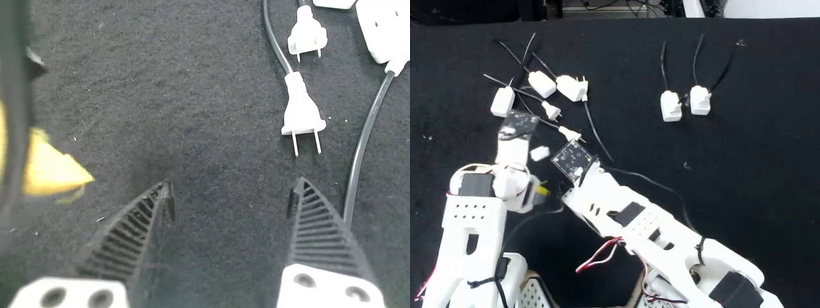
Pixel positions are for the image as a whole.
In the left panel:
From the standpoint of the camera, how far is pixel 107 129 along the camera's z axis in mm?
173

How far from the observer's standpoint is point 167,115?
178 millimetres

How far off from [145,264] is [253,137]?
0.109 m

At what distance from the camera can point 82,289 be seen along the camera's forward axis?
0.241ft

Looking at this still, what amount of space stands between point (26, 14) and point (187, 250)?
7.28 inches

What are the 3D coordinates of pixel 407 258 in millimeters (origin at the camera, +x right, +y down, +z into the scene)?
(114, 60, 160)

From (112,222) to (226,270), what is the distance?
7.9 centimetres

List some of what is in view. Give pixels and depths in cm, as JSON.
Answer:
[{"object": "loose plug", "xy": [301, 119], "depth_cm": 17.0}, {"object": "white socket", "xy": [387, 26], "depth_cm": 18.8}]

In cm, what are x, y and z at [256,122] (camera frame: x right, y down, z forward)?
(3.4, -1.8, 18.1)

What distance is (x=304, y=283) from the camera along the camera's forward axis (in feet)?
0.254

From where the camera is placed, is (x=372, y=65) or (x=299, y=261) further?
(x=372, y=65)

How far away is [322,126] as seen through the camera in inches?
6.64

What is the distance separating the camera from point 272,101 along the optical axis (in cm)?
18.7

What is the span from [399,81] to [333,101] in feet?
0.173

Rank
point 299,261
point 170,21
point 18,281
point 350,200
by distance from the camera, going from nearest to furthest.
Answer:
point 299,261
point 18,281
point 350,200
point 170,21

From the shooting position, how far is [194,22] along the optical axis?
202 mm

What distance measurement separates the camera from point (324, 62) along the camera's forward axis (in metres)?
0.200

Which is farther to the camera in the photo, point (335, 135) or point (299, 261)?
point (335, 135)
